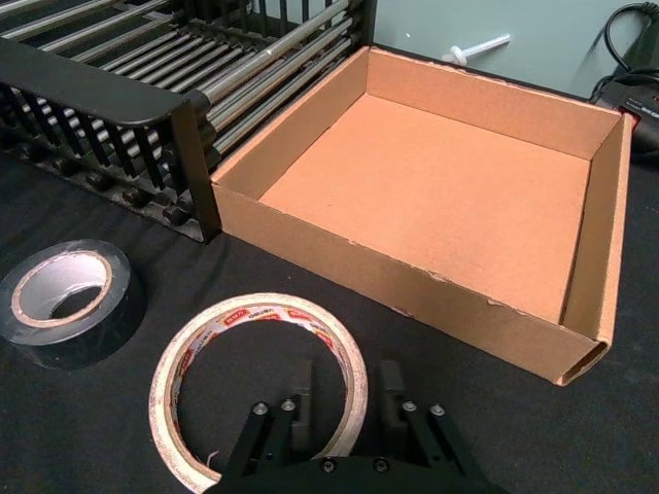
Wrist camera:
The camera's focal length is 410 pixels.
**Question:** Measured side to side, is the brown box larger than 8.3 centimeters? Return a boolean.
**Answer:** True

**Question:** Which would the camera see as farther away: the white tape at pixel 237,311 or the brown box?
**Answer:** brown box

